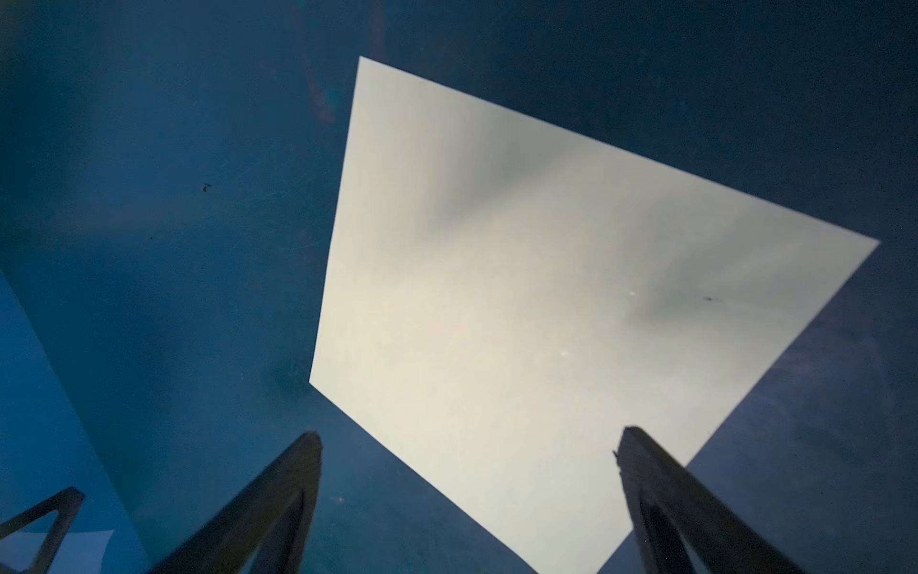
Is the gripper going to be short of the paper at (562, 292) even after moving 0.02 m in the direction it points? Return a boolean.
True
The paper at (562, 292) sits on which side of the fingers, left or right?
Right
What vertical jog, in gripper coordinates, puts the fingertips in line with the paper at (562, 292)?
0.021 m up
